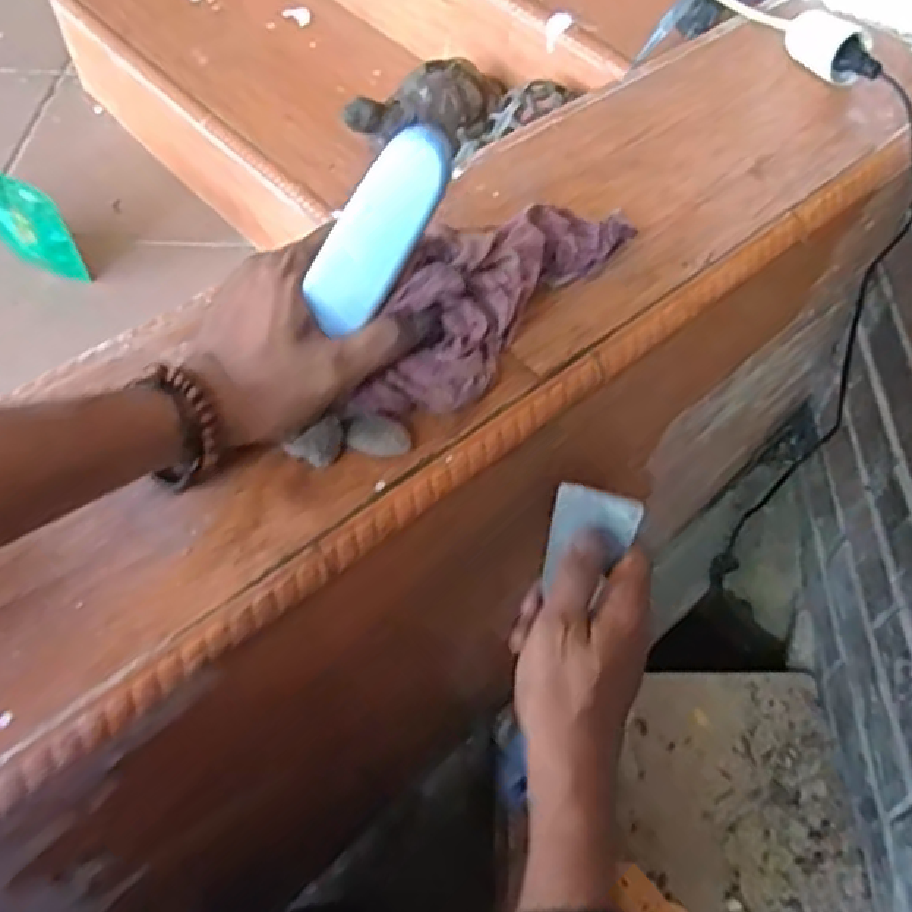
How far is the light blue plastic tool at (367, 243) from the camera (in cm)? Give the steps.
Opposite edges: (435, 127), (322, 332)
True size parallel to the image plane ≈ 11.1 cm
Size in pixels = sqrt((435 - 322)^2 + (332 - 127)^2) = 234 px
Focal length ≈ 890 px
Depth = focal length * true size / size in pixels = 890 * 11.1 / 234 = 42.2 cm
